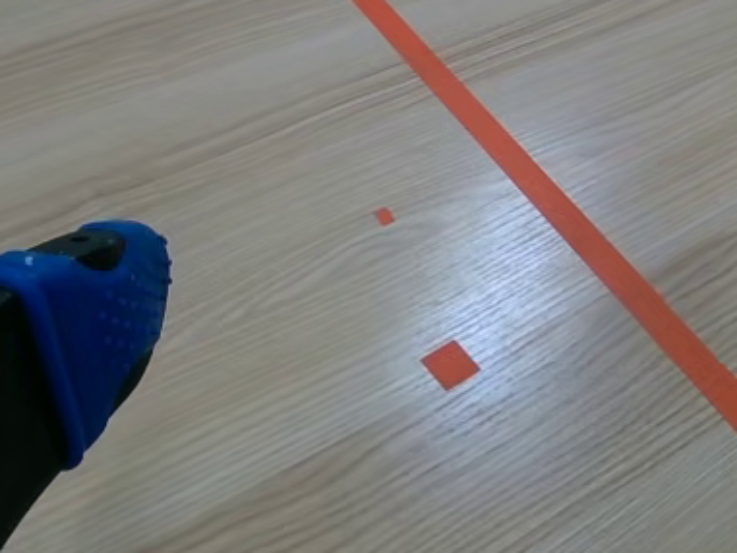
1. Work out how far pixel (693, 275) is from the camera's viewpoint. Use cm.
37.5 cm
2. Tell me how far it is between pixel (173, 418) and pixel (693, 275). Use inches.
10.1 in
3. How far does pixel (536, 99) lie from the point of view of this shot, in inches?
17.6 in
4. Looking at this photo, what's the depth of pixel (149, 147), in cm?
41.9 cm
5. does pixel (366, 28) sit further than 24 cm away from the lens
yep
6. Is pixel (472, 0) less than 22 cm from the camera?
nope
